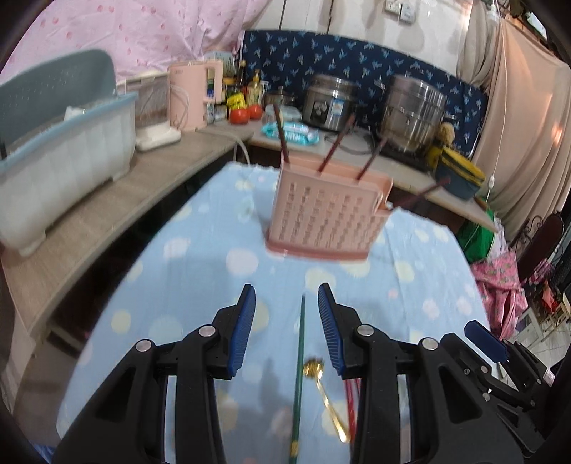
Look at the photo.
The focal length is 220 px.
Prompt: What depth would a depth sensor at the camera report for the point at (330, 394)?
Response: 204 mm

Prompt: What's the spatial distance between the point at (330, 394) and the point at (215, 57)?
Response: 1304 mm

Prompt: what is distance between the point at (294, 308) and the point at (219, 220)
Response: 206 mm

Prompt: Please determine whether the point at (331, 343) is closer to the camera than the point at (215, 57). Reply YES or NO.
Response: YES

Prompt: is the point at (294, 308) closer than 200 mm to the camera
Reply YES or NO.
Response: NO

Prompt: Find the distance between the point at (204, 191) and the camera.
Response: 446 mm

